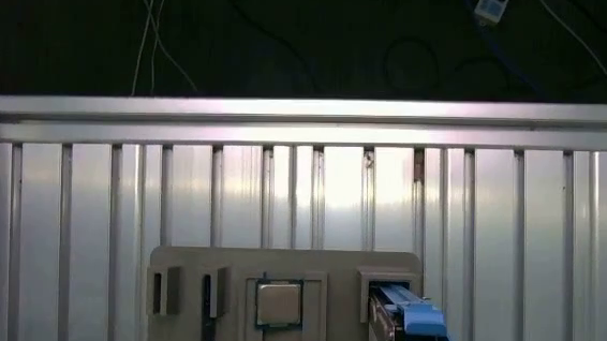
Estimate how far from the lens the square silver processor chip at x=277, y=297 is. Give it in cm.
Roughly 31.6 cm from the viewpoint.
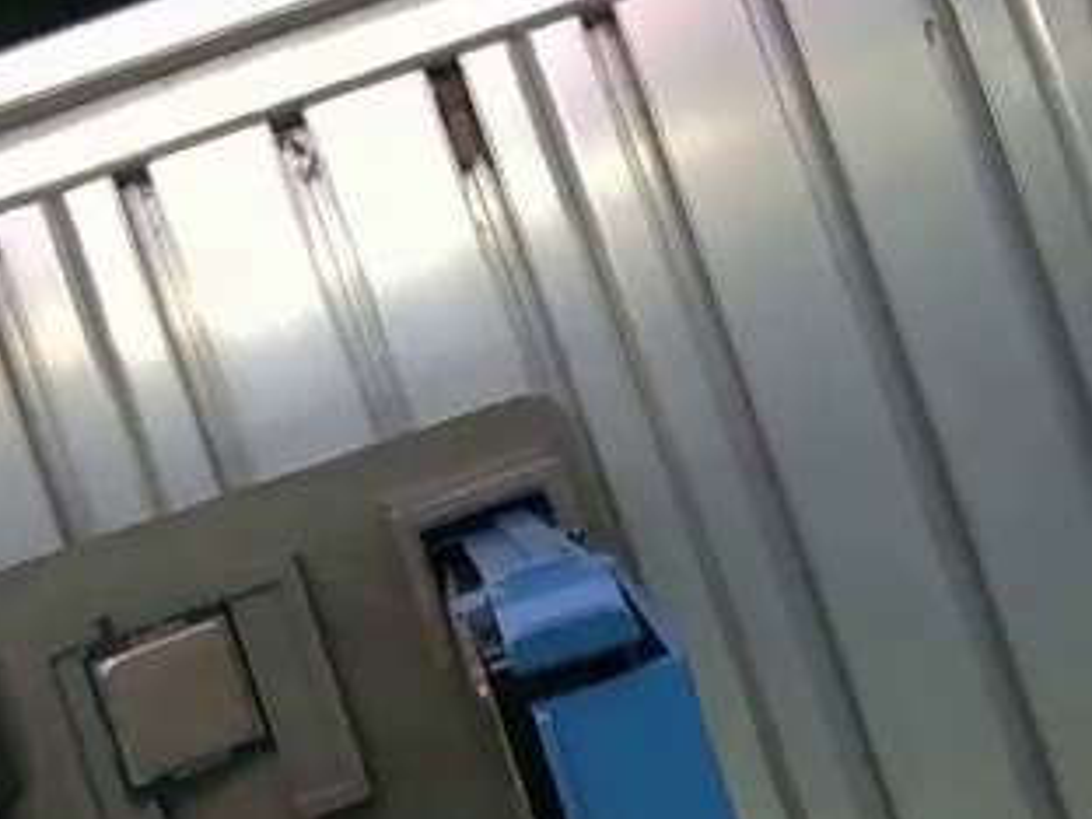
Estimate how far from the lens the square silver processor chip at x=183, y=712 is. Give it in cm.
Roughly 31.6 cm from the viewpoint.
